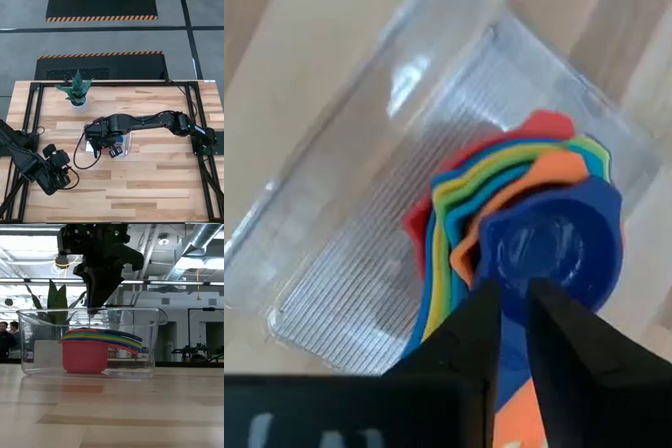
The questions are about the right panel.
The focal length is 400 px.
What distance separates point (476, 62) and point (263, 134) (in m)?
0.109

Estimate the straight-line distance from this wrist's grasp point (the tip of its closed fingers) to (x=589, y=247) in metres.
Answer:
0.052

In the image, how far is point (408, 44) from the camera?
0.641 feet

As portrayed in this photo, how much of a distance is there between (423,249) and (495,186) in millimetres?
36

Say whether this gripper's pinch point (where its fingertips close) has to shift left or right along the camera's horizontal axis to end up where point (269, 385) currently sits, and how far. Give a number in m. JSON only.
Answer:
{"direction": "left", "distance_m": 0.033}

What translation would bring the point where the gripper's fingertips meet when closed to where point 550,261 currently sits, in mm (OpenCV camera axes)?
(20, -5, 38)

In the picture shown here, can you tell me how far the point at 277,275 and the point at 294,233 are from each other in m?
0.023

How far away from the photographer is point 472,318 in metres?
0.078

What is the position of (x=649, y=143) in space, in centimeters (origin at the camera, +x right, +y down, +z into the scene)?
(11.6, -4.6, 22.3)

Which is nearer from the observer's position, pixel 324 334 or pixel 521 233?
pixel 521 233

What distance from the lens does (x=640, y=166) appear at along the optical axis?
0.225 metres

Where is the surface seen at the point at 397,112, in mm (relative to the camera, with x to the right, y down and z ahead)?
(-24, -55, 200)

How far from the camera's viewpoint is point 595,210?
0.140 m

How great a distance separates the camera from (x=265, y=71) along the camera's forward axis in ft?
0.620

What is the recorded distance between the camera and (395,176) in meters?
0.206

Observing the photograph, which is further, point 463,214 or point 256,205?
point 256,205

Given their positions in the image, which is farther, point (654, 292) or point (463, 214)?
point (654, 292)

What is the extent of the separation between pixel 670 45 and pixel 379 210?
18.2cm

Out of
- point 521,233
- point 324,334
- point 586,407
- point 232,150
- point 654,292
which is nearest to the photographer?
point 586,407

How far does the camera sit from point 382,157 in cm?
20.4

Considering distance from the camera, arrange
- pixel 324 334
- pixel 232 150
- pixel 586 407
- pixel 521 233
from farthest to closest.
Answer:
pixel 324 334, pixel 232 150, pixel 521 233, pixel 586 407

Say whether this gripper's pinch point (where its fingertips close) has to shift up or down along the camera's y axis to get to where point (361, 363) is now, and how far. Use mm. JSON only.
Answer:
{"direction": "down", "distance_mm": 57}

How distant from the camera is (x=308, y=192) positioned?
0.662 feet

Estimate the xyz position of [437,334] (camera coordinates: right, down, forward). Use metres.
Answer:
(-0.002, 0.019, 0.071)

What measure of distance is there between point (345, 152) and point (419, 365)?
15.7 cm

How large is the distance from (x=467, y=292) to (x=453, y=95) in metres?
0.105

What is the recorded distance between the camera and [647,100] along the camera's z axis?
0.218 metres
